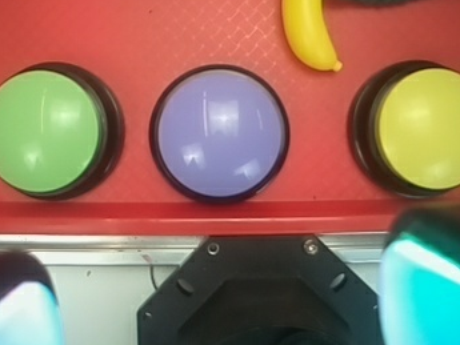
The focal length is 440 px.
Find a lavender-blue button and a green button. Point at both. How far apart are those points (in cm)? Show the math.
Lavender-blue button: pixel (219, 133), depth ≈ 24.8 cm
Green button: pixel (42, 131), depth ≈ 24.5 cm
Gap across the image ≈ 10.0 cm
Depth gap = 24.8 - 24.5 = 0.3 cm
Distance = sqrt(gap across the image^2 + depth gap^2) = sqrt(10.0^2 + 0.3^2) = 10.0 cm
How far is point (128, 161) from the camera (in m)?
0.28
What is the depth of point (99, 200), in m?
0.28
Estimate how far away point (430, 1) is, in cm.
29.2
